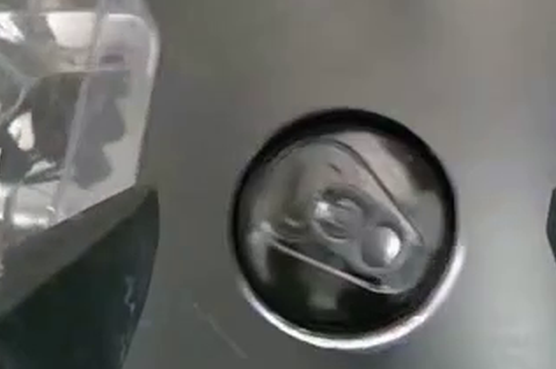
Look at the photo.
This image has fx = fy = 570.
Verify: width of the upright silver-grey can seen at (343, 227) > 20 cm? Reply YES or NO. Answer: NO
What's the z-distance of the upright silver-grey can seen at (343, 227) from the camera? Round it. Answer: 11 in
